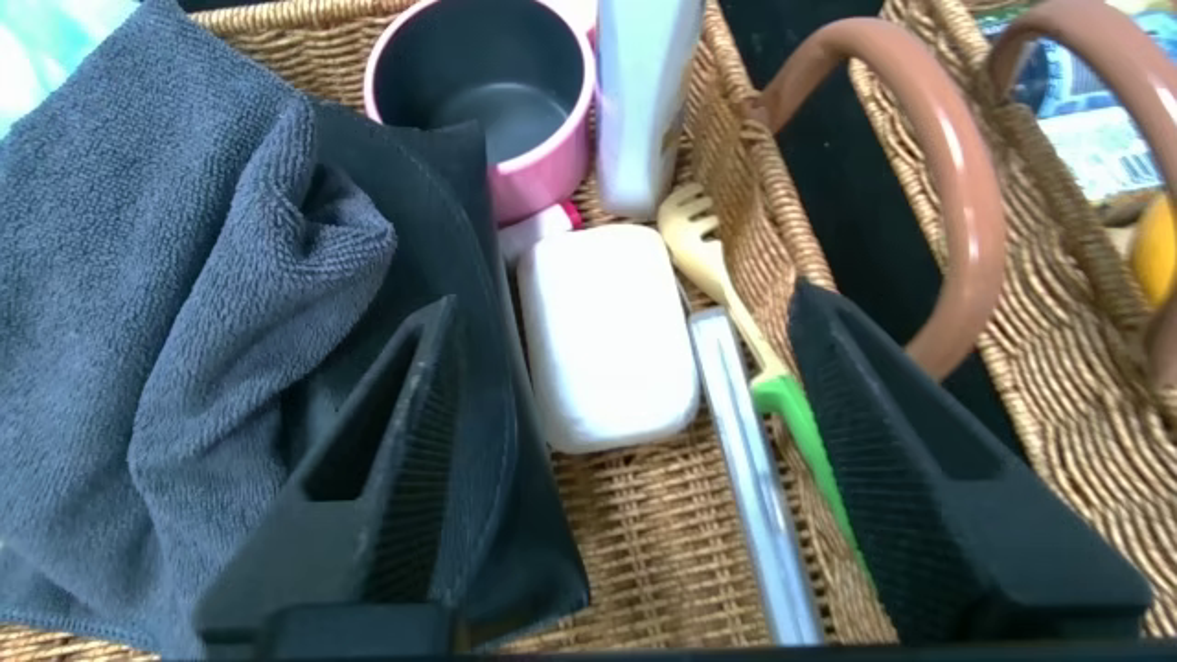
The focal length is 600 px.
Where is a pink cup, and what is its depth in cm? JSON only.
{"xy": [475, 61], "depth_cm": 26.8}
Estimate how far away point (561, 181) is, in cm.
23.9
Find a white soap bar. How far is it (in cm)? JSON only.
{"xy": [615, 377], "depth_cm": 21.5}
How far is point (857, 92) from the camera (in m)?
0.273
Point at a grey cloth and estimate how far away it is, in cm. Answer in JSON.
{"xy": [197, 249], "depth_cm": 14.1}
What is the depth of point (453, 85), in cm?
27.2
